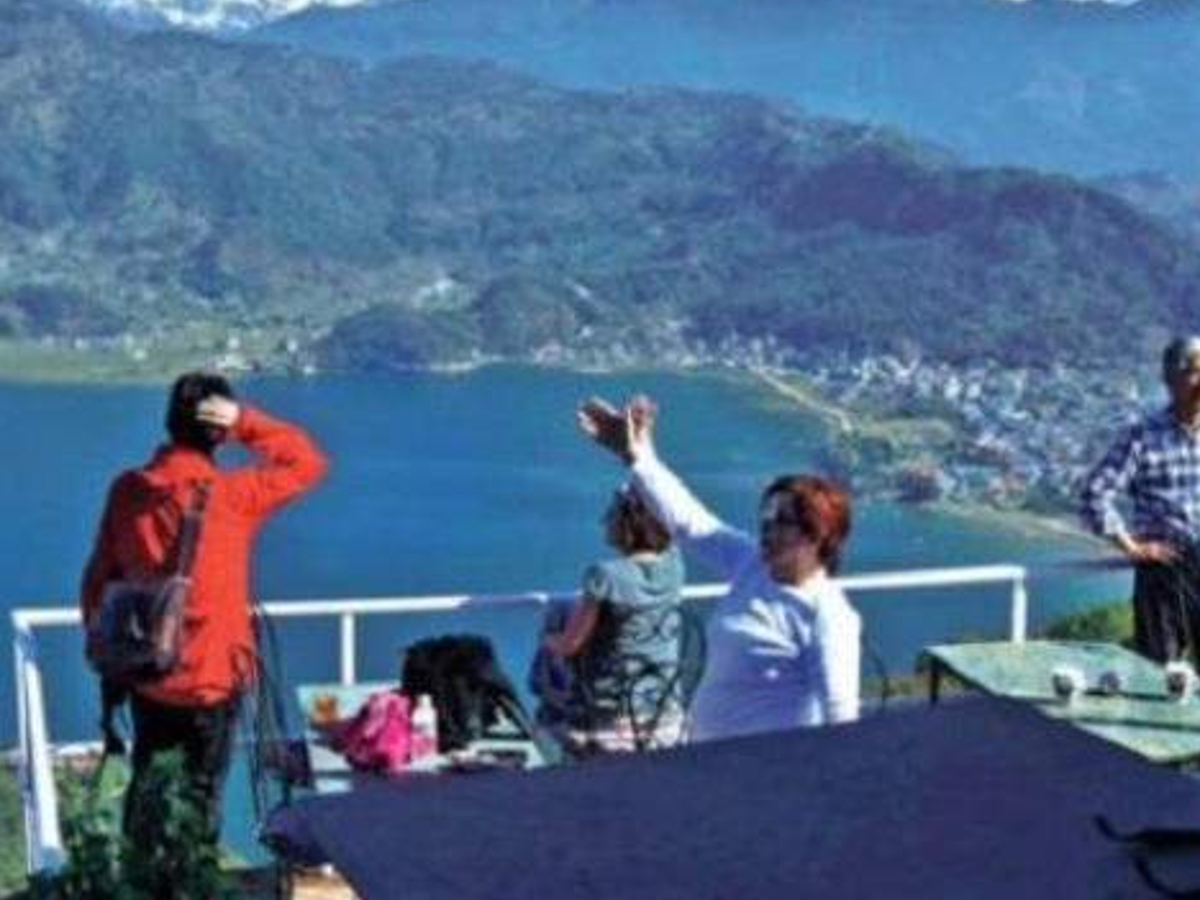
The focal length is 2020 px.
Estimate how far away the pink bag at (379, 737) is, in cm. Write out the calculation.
Edges: (385, 690), (385, 774)
True size ≈ 19.7 cm
Size in the image = 774 − 690 = 84 px
Depth = focal length × true size ÷ size in the image = 2020 × 19.7 ÷ 84 = 473.7 cm
